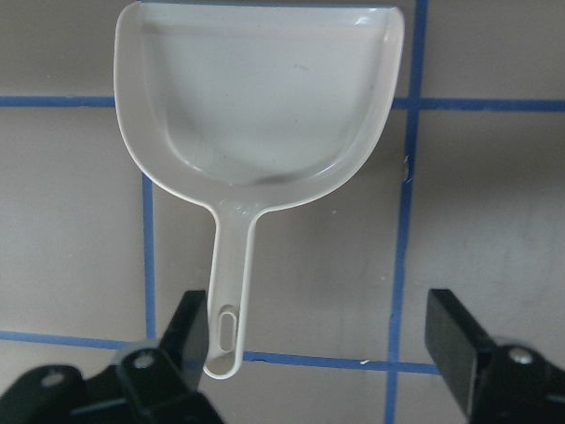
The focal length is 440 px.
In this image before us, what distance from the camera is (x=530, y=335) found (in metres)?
0.396

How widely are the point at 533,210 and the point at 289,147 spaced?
8.68 inches

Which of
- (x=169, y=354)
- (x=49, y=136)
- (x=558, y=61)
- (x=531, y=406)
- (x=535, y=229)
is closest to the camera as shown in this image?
(x=531, y=406)

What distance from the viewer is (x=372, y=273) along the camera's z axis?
401 millimetres

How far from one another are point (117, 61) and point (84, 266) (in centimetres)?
20.1

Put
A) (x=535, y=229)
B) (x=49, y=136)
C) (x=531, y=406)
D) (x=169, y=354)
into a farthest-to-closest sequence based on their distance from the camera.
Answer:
1. (x=49, y=136)
2. (x=535, y=229)
3. (x=169, y=354)
4. (x=531, y=406)

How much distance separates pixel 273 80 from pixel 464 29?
16.5cm

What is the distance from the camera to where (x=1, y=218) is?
1.419 ft

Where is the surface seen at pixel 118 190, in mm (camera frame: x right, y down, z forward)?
(-155, -20, 414)

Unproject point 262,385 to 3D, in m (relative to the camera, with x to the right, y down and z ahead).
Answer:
(-0.019, 0.171, 0.432)

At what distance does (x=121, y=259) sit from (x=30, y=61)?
0.202 meters

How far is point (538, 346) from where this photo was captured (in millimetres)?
397

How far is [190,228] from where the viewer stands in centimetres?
41.3

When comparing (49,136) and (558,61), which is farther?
(49,136)

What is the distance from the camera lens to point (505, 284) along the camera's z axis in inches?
15.38

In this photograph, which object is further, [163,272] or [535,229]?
[163,272]

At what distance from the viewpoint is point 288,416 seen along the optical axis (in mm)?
435

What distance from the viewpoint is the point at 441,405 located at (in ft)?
1.366

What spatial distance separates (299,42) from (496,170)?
0.667 ft

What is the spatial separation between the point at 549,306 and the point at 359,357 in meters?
0.177

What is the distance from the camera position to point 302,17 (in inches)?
14.45

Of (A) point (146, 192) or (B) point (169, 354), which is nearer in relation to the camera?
(B) point (169, 354)

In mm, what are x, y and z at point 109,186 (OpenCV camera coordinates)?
(-164, -24, 414)
